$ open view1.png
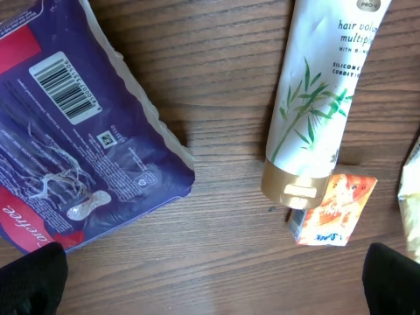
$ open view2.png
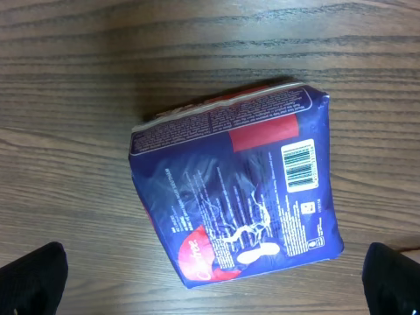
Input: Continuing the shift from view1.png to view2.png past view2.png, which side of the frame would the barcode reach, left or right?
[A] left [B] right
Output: B
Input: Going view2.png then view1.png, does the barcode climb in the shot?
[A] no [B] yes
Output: B
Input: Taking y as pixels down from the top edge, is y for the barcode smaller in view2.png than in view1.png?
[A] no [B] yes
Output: A
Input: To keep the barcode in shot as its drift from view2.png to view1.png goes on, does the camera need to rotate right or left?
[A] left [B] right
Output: A
